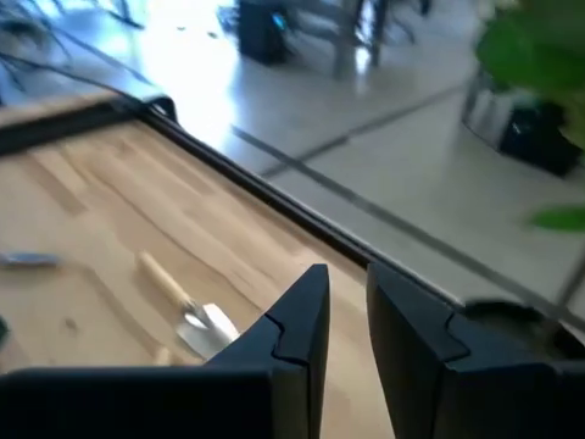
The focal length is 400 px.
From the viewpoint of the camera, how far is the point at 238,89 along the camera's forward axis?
117.85 inches

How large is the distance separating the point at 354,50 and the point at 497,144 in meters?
1.50

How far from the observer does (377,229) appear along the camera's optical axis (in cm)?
187.7

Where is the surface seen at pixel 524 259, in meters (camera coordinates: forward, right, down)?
(1.772, 1.085, 0.185)

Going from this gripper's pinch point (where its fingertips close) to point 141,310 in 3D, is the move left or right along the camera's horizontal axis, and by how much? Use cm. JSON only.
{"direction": "left", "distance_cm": 17.3}

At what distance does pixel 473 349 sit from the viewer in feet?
0.19

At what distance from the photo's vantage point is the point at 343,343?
39.7cm

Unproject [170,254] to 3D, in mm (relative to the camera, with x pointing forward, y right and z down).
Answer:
(487, -146, 42)

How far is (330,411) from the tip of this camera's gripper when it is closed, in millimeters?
279

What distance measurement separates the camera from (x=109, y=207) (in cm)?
54.8

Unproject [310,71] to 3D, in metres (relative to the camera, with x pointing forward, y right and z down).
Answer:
(3.380, 0.157, -1.270)

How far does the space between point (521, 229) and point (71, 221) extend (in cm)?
201.8

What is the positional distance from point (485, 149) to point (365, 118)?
2.745ft

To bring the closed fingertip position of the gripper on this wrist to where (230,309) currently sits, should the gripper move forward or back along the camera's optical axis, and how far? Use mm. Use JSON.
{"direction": "forward", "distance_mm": 319}

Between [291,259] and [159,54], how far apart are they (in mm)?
3494

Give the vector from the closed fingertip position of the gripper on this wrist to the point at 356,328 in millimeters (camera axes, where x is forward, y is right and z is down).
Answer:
(303, 50, 96)

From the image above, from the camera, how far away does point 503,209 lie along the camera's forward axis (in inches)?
81.07

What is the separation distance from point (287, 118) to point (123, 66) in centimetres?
149.7

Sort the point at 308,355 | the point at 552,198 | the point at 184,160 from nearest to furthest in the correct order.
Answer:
the point at 308,355 < the point at 184,160 < the point at 552,198

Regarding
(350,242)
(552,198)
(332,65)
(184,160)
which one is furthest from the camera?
(332,65)

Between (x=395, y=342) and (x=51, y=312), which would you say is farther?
(x=51, y=312)

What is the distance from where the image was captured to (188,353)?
1.259 ft

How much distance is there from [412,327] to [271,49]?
12.029 feet

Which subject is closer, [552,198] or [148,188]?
[148,188]

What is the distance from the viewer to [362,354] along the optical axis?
1.272 feet

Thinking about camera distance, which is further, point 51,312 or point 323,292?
point 51,312

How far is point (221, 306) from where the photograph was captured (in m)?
0.43
